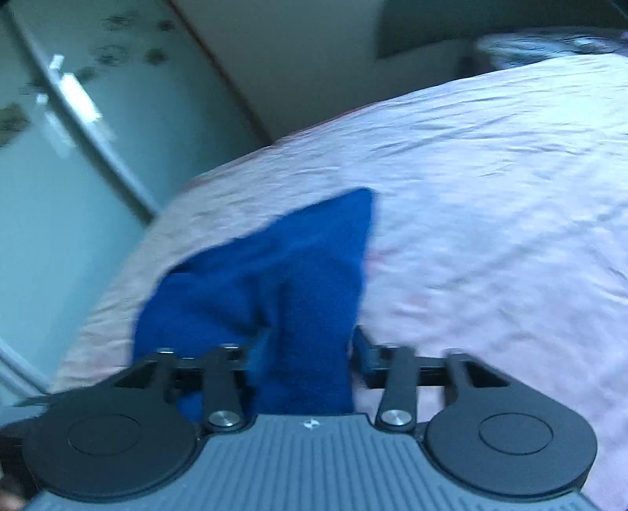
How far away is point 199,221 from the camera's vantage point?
48.5 centimetres

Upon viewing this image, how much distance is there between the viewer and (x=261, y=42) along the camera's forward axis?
1.057 m

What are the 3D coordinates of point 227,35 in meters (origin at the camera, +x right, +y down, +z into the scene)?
(-0.408, -1.098, 1.047)

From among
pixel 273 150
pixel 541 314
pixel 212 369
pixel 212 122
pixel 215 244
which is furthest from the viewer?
pixel 212 122

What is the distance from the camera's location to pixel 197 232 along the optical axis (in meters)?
0.450

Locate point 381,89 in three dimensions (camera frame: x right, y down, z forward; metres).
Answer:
(0.303, -0.759, 1.086)

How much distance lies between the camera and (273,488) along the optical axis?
0.038m

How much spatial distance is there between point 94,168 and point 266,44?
3.013 feet

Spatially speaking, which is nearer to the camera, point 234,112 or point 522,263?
point 522,263

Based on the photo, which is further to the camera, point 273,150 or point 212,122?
point 212,122

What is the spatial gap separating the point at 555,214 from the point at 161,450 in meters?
0.238

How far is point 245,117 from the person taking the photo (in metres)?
1.372

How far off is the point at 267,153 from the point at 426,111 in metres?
0.337

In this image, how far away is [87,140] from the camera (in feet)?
2.356

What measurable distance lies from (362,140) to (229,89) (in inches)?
49.04

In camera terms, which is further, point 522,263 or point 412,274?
point 412,274

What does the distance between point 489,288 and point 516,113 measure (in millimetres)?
255

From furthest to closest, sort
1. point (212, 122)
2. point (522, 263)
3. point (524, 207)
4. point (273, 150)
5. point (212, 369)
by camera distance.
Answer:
point (212, 122) > point (273, 150) > point (524, 207) > point (522, 263) > point (212, 369)

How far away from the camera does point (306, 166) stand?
16.11 inches

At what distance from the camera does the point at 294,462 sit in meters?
0.045

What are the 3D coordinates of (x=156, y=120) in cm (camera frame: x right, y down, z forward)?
(-62.0, -57.2, 95.0)

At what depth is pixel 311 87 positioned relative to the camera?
118.3 centimetres

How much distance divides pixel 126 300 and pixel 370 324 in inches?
17.01
